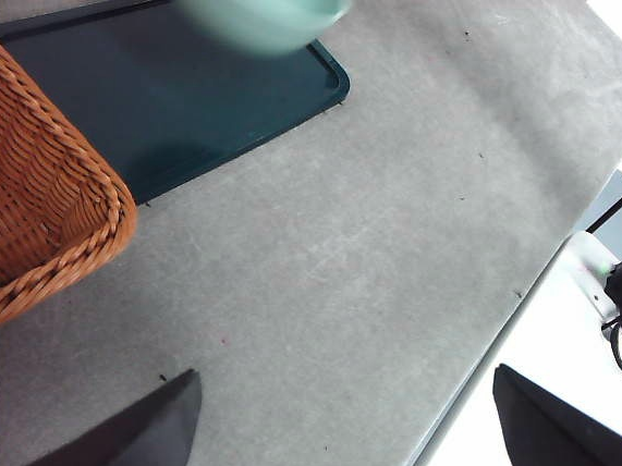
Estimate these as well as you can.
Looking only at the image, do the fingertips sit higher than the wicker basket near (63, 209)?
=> No
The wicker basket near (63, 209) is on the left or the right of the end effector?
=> Left
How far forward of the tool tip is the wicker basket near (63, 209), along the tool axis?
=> 17.9 cm
